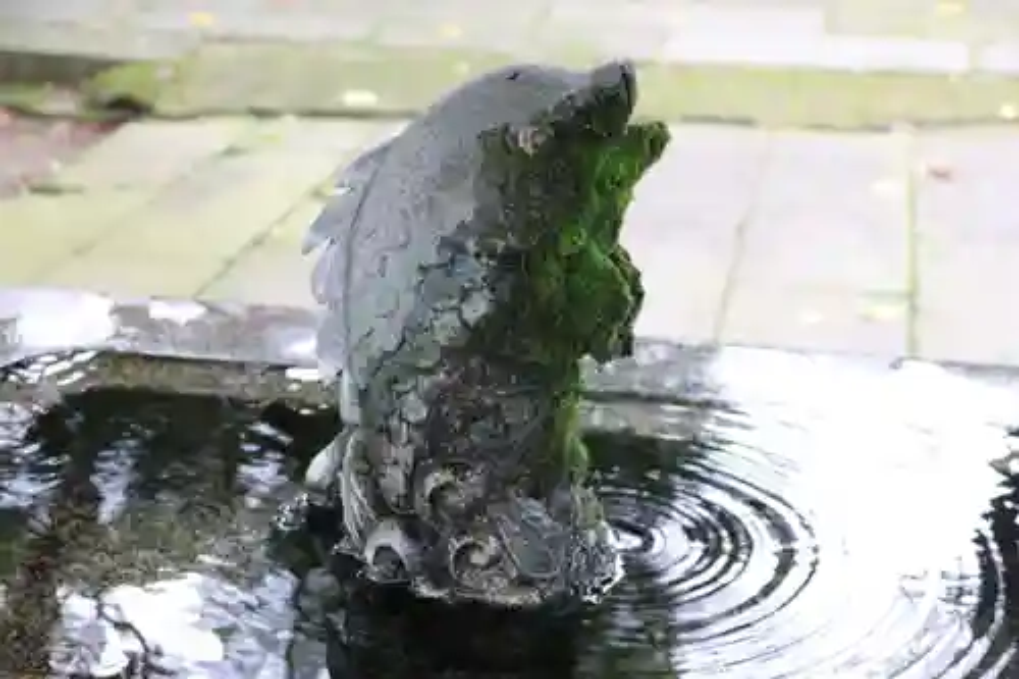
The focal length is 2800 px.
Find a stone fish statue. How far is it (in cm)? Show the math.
Position in the image: (481, 333)
Edges: (441, 598), (518, 68)
Apparent size = sqrt((518 - 441)^2 + (598 - 68)^2) = 536 px
Actual size: about 40.0 cm
Distance = focal length * actual size / apparent size = 2800 * 40.0 / 536 = 209.0 cm
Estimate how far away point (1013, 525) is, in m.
2.21
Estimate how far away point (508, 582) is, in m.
2.11
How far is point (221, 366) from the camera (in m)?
2.40
